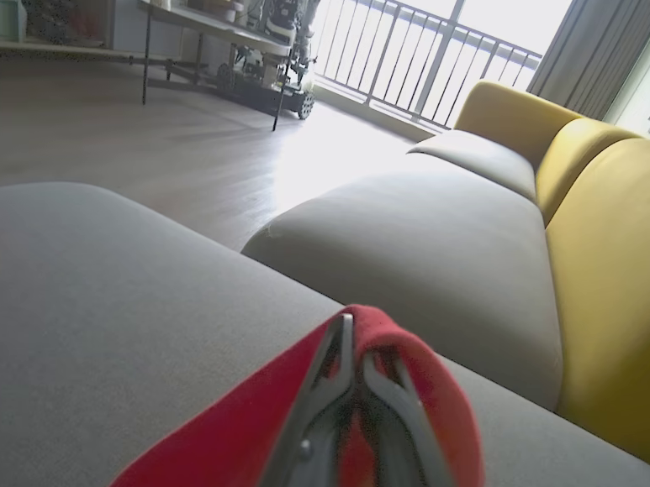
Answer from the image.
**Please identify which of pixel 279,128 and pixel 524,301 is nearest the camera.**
It's pixel 524,301.

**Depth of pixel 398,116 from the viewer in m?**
Estimated at 3.85 m.

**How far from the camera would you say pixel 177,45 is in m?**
About 2.84 m from the camera.

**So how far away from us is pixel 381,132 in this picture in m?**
3.63 m from the camera.

